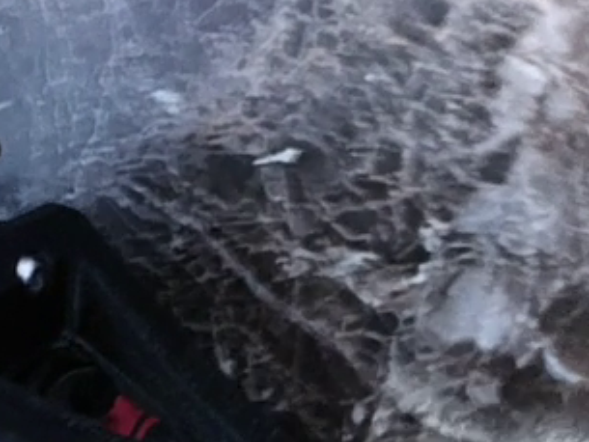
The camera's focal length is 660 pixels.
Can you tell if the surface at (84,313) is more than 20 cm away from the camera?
no
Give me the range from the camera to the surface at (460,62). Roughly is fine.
Roughly 8 cm from the viewpoint.
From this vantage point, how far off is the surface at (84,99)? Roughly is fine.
14 cm, roughly.
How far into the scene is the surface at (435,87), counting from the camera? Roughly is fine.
Approximately 8 cm.
